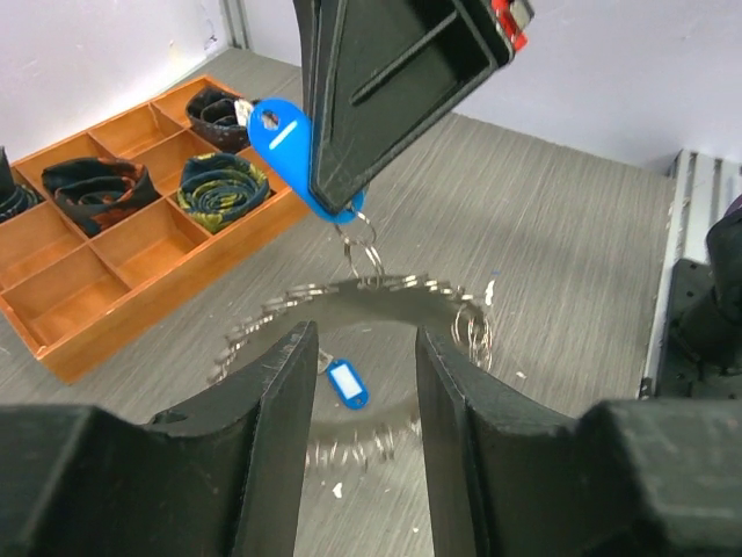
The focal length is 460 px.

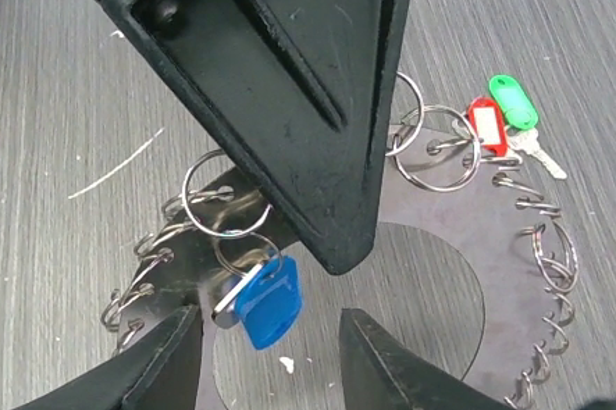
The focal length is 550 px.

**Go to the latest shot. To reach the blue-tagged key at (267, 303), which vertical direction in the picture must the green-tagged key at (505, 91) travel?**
Down

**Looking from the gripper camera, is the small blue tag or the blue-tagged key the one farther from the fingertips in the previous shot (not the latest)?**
The small blue tag

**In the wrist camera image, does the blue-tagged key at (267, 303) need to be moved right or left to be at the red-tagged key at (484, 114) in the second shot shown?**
Right

